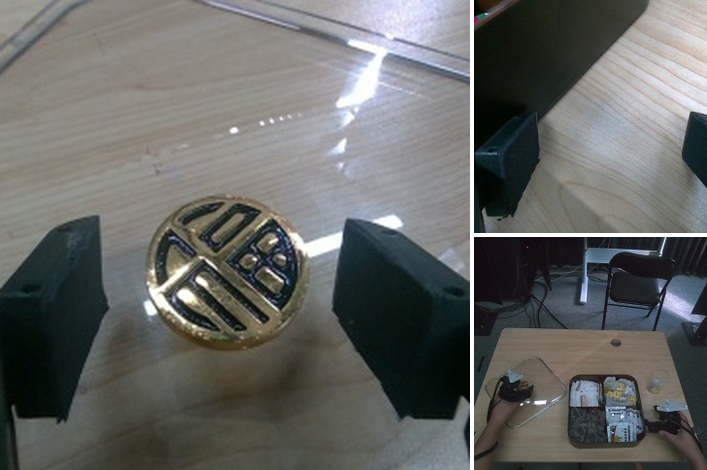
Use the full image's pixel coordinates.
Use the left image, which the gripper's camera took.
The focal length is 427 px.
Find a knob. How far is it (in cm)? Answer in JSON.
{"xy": [224, 271], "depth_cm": 8.6}
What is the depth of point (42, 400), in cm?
7.1
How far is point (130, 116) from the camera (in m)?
0.152
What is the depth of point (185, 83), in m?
0.159
